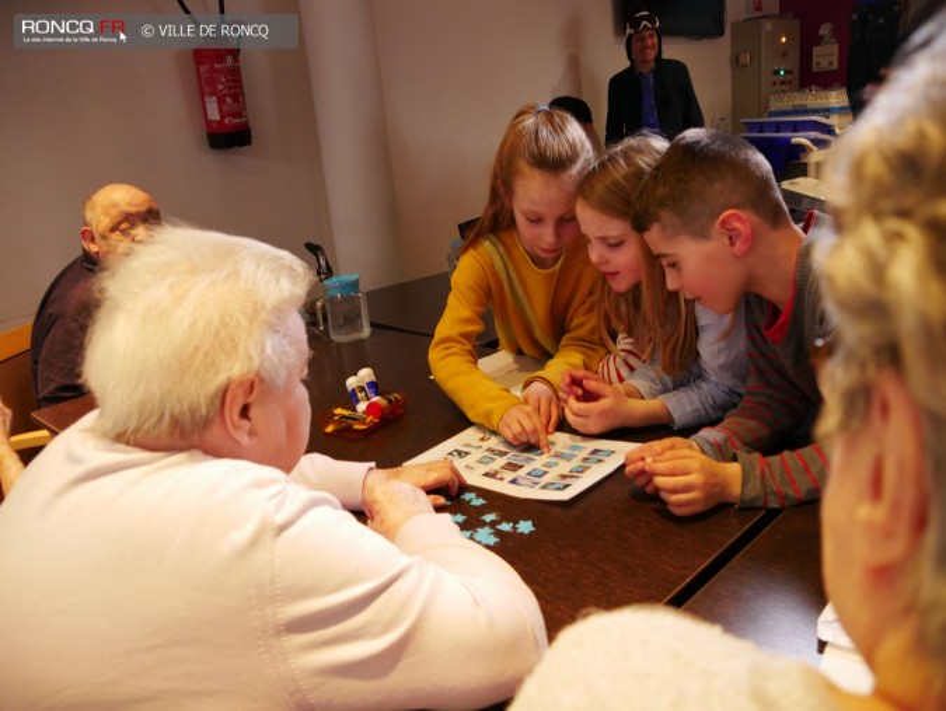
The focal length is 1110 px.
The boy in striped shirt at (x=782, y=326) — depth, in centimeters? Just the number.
142.3

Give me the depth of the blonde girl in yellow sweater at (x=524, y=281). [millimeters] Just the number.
1898

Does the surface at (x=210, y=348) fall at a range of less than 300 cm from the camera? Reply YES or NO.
YES

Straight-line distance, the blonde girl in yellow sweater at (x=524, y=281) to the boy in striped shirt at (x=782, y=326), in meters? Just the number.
0.574

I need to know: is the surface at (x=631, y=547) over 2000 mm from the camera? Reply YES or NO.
NO

